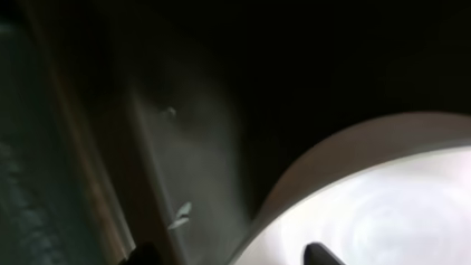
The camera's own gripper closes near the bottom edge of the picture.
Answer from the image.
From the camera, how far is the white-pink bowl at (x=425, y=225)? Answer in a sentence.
The camera is 12.3 cm from the white-pink bowl at (x=425, y=225).
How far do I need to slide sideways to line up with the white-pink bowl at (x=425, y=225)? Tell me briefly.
6.9 cm to the right.
